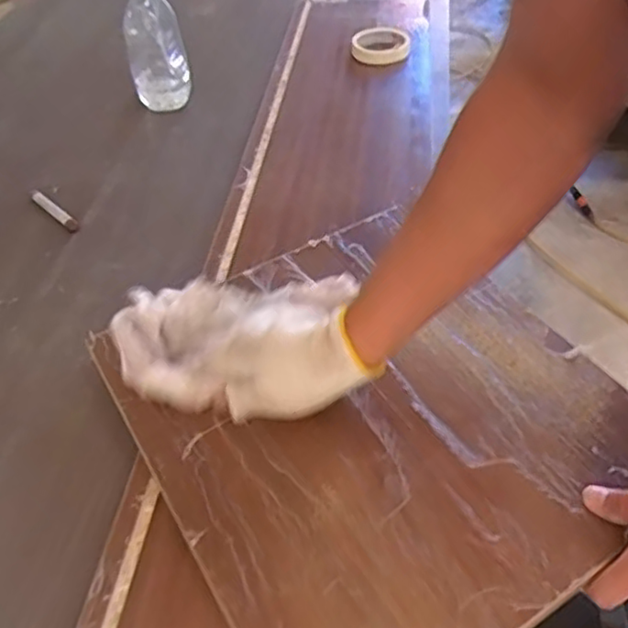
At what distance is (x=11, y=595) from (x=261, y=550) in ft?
0.625

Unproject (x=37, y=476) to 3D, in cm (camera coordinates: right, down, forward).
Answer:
(-23.3, 13.6, 56.5)

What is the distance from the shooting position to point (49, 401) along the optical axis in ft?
2.058

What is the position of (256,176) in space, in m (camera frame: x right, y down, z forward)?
(-0.073, -0.174, 0.837)

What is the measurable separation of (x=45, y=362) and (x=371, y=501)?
0.359 m

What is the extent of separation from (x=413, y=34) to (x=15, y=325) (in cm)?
79.2

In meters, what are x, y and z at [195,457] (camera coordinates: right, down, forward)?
(-0.094, 0.114, 0.533)

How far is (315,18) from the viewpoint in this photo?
116.4 centimetres

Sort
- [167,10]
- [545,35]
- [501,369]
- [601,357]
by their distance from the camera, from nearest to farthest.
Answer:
[545,35]
[501,369]
[167,10]
[601,357]

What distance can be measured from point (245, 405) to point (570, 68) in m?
0.334

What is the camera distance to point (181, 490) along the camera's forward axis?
1.690 feet

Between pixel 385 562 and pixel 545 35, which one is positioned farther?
pixel 385 562

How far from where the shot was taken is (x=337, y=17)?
3.806 ft

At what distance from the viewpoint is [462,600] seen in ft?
1.461

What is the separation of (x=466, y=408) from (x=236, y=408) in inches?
7.46

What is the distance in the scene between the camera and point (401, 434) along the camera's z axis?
1.760ft

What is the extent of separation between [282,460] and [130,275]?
1.103 feet

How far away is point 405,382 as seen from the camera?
57.0 centimetres

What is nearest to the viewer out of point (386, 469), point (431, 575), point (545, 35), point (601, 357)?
point (545, 35)

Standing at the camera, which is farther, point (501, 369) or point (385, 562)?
point (501, 369)

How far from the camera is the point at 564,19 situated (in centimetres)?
36.2

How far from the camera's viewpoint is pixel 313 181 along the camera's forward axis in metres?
0.820

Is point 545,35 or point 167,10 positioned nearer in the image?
point 545,35
